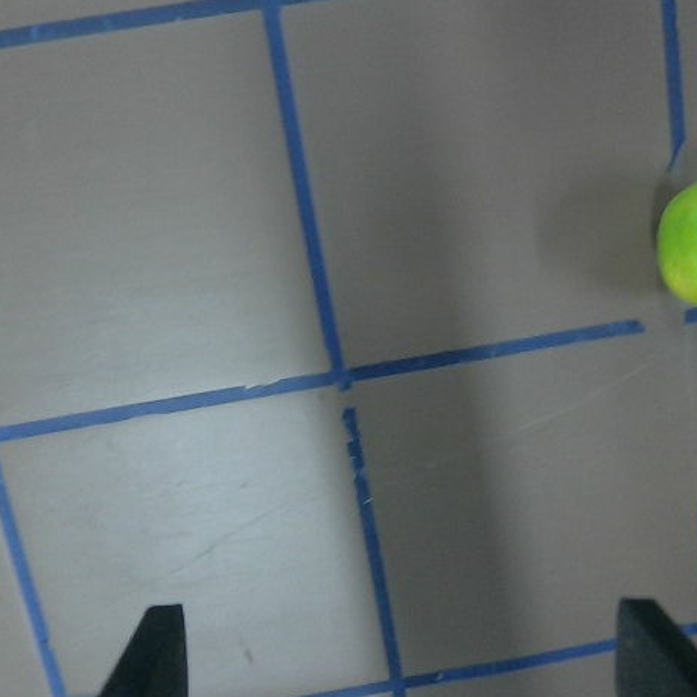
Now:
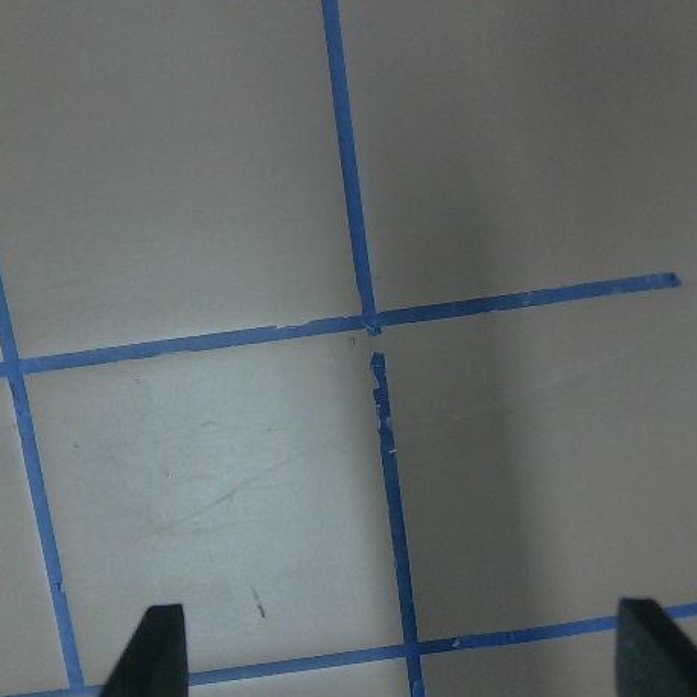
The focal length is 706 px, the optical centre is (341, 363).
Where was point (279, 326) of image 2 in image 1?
[248, 386]
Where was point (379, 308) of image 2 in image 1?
[348, 364]
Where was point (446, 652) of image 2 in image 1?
[431, 685]
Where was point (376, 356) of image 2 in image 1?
[348, 411]
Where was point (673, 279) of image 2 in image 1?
[636, 325]
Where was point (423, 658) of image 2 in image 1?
[409, 692]
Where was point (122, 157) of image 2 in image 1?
[79, 224]
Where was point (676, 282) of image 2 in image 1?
[639, 328]
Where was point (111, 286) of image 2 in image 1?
[77, 354]
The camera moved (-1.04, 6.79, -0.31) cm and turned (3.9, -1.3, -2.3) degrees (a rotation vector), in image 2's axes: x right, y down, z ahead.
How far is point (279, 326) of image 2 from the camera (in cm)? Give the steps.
In image 1: (248, 386)
Lens distortion: small
With the camera's turn undone = (248, 386) rotated by (-3.9, 1.3, 2.3) degrees = (262, 431)
Parallax in y = 431 - 326 = 105 px
Pixels from centre = 431 - 363 = 68 px
Depth = (focal length * move down - pixels from centre * move ahead) / parallax = (706 * 6.79 - 68 * (-0.31)) / 105 = (4793.74 - (-21.08)) / 105 = 4814.82 / 105 = 45.9 cm
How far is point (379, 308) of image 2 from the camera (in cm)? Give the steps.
In image 1: (348, 364)
Lens distortion: small
With the camera's turn undone = (348, 364) rotated by (-3.9, 1.3, 2.3) degrees = (363, 413)
Parallax in y = 413 - 308 = 105 px
Pixels from centre = 413 - 363 = 50 px
Depth = (focal length * move down - pixels from centre * move ahead) / parallax = (706 * 6.79 - 50 * (-0.31)) / 105 = (4793.74 - (-15.5)) / 105 = 4809.24 / 105 = 45.8 cm
